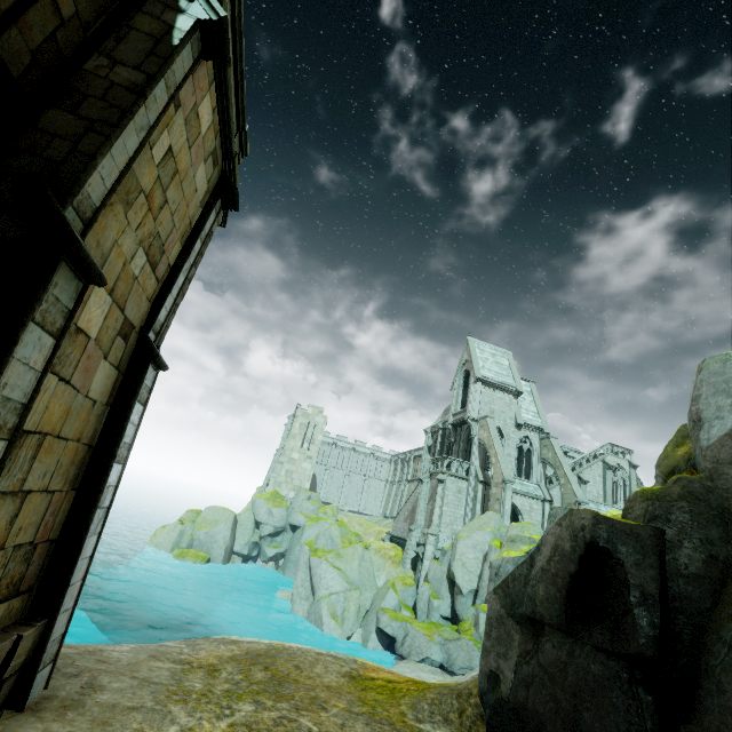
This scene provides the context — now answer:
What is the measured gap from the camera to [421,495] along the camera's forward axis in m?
34.3

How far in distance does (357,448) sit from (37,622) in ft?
208

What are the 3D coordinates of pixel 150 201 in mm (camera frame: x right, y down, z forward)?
(-3790, -2885, 6434)

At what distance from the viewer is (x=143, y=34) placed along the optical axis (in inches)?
211

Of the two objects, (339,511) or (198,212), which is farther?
(339,511)

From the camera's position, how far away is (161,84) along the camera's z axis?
540 centimetres

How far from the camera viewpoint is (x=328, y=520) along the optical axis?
45.5 meters

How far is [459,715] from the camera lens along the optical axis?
27.2 ft

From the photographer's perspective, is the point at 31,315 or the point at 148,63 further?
the point at 148,63

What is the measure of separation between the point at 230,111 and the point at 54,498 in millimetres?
8280

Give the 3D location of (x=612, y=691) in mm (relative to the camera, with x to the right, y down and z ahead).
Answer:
(4280, 5650, 6355)

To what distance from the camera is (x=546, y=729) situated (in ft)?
22.9

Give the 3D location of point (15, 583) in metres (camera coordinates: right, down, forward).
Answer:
(-5.04, 3.13, 5.26)

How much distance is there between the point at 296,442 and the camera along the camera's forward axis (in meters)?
52.8

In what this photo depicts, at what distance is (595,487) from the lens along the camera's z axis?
3725 cm

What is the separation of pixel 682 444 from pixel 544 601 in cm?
481

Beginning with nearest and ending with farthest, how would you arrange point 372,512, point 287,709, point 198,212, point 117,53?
point 117,53, point 287,709, point 198,212, point 372,512

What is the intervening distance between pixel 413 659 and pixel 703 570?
2153 cm

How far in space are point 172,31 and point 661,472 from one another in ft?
40.3

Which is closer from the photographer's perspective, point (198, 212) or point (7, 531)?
point (7, 531)

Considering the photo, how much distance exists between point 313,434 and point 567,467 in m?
33.2

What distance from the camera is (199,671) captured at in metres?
8.54

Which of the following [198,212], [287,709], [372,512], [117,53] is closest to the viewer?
[117,53]
